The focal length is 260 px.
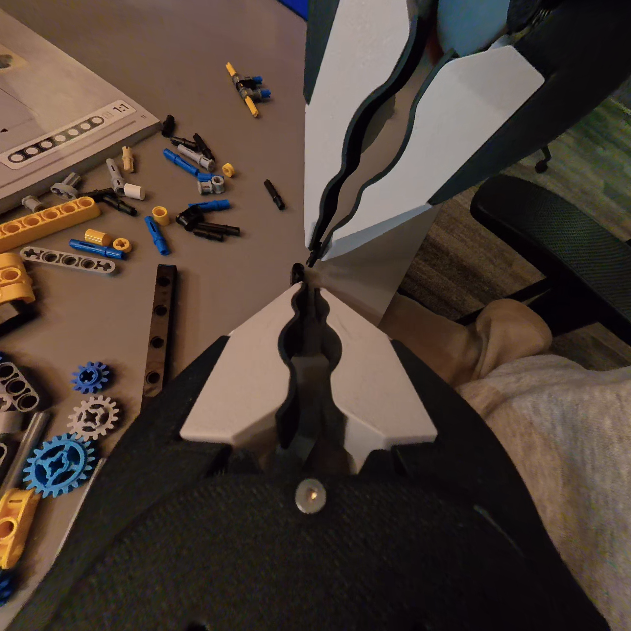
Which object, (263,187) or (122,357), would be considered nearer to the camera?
(122,357)

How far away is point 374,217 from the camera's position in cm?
11.2

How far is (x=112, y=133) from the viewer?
16.1 centimetres

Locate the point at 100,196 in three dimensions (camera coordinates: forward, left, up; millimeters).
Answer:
(146, 119, 66)

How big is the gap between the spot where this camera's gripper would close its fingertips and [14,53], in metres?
0.239

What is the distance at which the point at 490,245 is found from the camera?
52.20 inches

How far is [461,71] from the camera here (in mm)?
76

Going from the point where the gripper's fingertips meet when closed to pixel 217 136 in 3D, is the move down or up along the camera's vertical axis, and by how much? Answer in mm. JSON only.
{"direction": "up", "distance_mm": 113}

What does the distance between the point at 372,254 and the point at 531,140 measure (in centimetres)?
11.3

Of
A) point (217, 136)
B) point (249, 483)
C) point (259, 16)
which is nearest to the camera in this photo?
point (249, 483)

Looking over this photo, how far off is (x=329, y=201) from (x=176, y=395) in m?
0.101

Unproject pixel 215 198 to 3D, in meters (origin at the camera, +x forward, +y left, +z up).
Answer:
(0.170, 0.064, 0.076)

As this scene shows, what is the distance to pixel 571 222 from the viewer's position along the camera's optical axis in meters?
0.250

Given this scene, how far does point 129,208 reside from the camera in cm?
14.7

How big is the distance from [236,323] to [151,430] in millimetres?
83

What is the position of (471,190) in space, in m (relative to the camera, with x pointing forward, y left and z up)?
(1.464, -0.864, 0.690)

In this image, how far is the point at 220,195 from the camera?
172 mm

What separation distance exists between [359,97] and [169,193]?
12.7cm

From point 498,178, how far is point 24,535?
1.295ft

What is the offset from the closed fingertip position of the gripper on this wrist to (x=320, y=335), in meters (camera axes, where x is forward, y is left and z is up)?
(0.003, -0.003, -0.026)

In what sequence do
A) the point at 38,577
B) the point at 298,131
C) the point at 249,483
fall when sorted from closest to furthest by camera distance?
the point at 249,483
the point at 38,577
the point at 298,131

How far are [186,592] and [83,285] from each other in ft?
0.474

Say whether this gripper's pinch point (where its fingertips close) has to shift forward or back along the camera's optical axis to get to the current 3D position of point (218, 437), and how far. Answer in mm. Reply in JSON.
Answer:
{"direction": "back", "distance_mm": 89}

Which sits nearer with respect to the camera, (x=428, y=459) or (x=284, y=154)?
(x=428, y=459)

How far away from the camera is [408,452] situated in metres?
0.062

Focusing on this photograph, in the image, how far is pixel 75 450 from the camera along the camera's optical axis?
10.5 cm

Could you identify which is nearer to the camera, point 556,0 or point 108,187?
point 556,0
